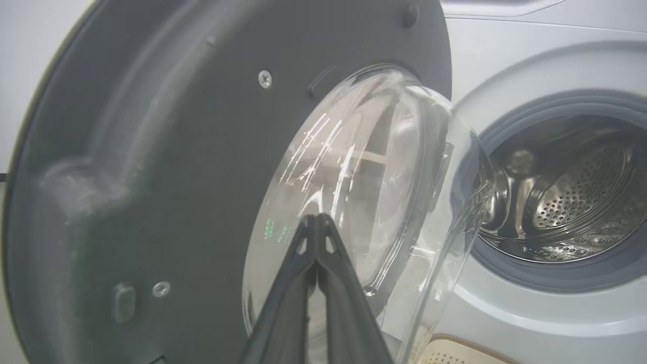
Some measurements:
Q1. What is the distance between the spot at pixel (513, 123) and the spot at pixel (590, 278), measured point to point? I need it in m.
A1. ~0.281 m

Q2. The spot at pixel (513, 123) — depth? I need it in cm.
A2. ~37.4 cm

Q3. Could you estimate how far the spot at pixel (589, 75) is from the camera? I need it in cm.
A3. ~31.8 cm

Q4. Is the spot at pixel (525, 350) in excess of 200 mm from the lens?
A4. yes

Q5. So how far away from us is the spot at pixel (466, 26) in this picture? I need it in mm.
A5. ~359 mm

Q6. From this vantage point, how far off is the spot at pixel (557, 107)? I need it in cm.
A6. ~34.3 cm

